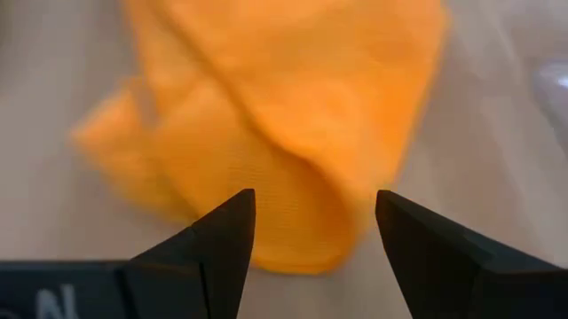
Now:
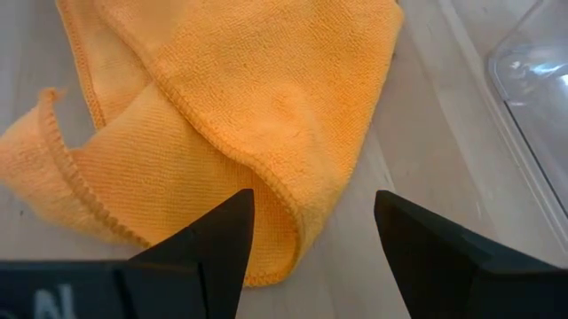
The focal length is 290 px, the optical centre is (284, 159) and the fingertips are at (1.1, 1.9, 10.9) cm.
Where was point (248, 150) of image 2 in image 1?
[303, 144]
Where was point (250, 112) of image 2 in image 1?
[303, 111]
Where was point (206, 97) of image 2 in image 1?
[261, 93]
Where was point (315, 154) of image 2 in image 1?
[364, 152]
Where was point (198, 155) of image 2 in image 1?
[255, 147]
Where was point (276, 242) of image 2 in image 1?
[326, 234]
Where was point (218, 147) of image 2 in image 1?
[275, 140]
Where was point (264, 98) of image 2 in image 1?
[316, 99]
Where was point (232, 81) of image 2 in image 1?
[285, 79]
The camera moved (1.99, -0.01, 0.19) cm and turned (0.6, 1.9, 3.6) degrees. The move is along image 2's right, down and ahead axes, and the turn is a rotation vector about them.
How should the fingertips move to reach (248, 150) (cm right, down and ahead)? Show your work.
Same point in image 1: (303, 144)
Lens distortion: small
Corrected for the turn = (303, 144) rotated by (-0.6, -1.9, -3.6) degrees = (292, 146)
Parallax in x = 292 − 248 = 44 px
Pixels from centre = 292 − 284 = 8 px
Depth = (focal length × move right − pixels from centre × move ahead) ÷ parallax = (290 × 1.99 − 8 × 0.19) ÷ 44 = (577.1 − 1.52) ÷ 44 = 575.58 ÷ 44 = 13.1 cm
Right of the camera = (x − centre x) × depth ÷ focal length = (248 − 284) × 13.1 ÷ 290 = -1.6 cm
Down from the camera = (y − centre y) × depth ÷ focal length = (150 − 159) × 13.1 ÷ 290 = -0.4 cm
Offset = (right, down, depth) − fingertips = (-1.6, -0.4, 13.1) − (1.1, 1.9, 10.9) = (-2.7, -2.3, 2.2) cm
Would closing now pinch that exact spot? no
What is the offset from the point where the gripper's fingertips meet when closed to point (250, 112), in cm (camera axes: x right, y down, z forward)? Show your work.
Same point in image 1: (303, 111)
Lens distortion: small
Corrected for the turn = (303, 111) rotated by (-0.6, -1.9, -3.6) degrees = (290, 113)
Parallax in x = 290 − 250 = 40 px
Pixels from centre = 290 − 284 = 6 px
Depth = (focal length × move right − pixels from centre × move ahead) ÷ parallax = (290 × 1.99 − 6 × 0.19) ÷ 40 = (577.1 − 1.14) ÷ 40 = 575.96 ÷ 40 = 14.4 cm
Right of the camera = (x − centre x) × depth ÷ focal length = (250 − 284) × 14.4 ÷ 290 = -1.7 cm
Down from the camera = (y − centre y) × depth ÷ focal length = (112 − 159) × 14.4 ÷ 290 = -2.3 cm
Offset = (right, down, depth) − fingertips = (-1.7, -2.3, 14.4) − (1.1, 1.9, 10.9) = (-2.8, -4.2, 3.5) cm
Would closing now pinch that exact spot? no
